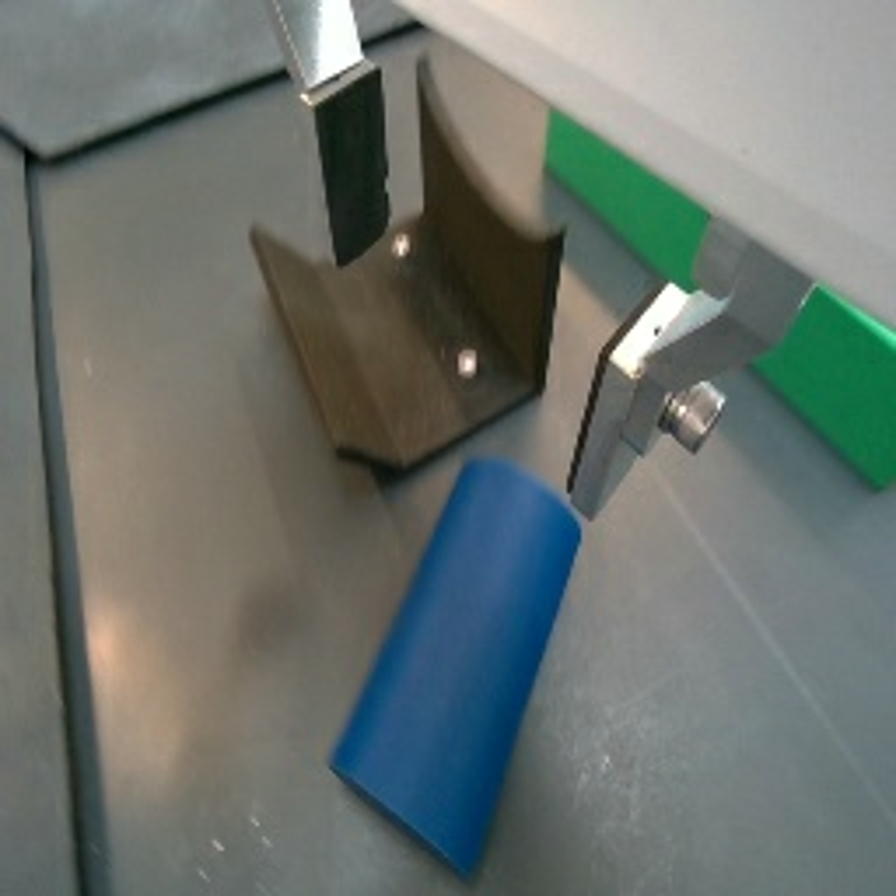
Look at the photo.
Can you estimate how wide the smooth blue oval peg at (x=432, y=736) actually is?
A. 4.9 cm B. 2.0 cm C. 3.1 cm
A

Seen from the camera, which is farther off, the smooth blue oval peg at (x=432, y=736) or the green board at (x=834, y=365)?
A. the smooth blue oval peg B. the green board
B

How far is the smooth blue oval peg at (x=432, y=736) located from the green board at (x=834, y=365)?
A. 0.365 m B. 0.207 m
B

